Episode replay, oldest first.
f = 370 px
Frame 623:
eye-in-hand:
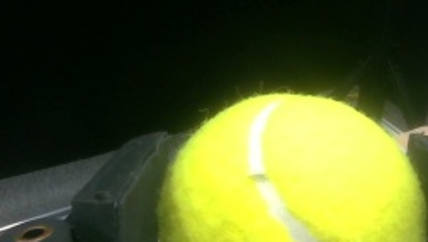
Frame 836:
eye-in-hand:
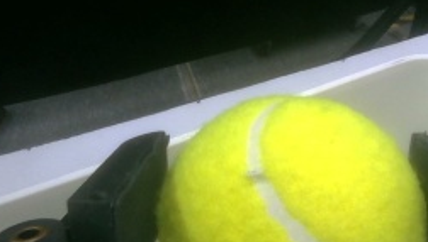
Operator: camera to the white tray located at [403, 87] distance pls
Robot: About 15.2 cm.
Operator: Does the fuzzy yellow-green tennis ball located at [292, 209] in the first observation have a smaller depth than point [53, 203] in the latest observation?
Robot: Yes.
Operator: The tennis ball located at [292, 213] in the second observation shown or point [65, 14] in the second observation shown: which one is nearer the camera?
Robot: The tennis ball located at [292, 213] in the second observation shown.
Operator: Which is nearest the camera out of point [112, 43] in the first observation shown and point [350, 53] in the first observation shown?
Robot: Point [112, 43] in the first observation shown.
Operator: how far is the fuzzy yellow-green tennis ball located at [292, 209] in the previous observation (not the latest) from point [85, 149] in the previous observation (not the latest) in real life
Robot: About 125.9 cm.
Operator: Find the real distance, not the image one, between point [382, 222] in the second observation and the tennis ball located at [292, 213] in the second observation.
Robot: About 1.9 cm.
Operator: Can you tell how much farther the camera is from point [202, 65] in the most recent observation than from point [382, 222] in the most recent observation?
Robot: About 140.3 cm.
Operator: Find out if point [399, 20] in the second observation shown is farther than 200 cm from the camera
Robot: No.
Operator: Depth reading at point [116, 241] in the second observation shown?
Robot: About 6.9 cm.
